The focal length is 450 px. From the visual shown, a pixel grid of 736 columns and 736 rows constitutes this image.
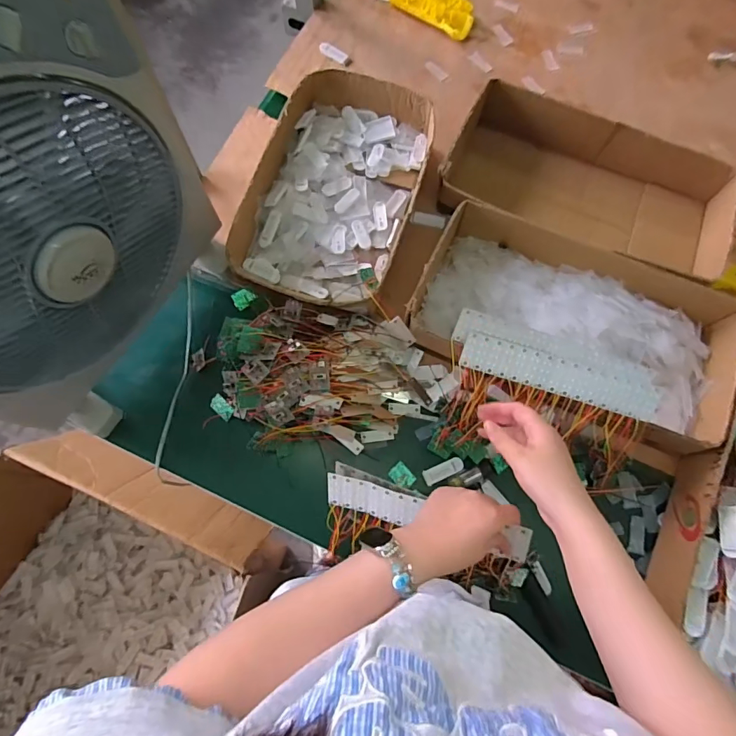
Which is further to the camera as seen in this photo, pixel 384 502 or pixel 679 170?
pixel 679 170

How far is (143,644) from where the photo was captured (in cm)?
103.4

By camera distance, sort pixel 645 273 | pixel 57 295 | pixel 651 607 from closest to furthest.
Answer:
pixel 651 607 < pixel 57 295 < pixel 645 273

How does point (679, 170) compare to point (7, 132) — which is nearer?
point (7, 132)

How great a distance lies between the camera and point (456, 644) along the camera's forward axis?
0.31m

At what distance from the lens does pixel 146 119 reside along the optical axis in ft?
1.53

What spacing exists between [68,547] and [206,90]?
1.65m

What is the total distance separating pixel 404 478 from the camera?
0.62 meters

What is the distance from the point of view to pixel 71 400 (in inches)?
22.97

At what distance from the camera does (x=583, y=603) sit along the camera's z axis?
0.38 meters

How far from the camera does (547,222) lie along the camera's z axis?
74.4cm

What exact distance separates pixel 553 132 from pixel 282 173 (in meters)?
0.44

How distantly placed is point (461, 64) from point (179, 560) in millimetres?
1271

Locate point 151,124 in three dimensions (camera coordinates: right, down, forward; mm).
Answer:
(-226, -254, 473)

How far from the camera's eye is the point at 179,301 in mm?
685

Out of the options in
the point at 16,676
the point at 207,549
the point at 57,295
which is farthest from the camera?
the point at 16,676

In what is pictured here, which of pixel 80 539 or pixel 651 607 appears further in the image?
pixel 80 539

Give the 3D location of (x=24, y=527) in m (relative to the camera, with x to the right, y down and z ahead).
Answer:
(-0.776, 0.361, 1.028)

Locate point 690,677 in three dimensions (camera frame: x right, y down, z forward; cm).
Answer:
(22.5, 21.6, 31.8)

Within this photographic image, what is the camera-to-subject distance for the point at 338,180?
711mm

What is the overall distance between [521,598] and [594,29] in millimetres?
990

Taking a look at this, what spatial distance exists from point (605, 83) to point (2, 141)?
926 millimetres
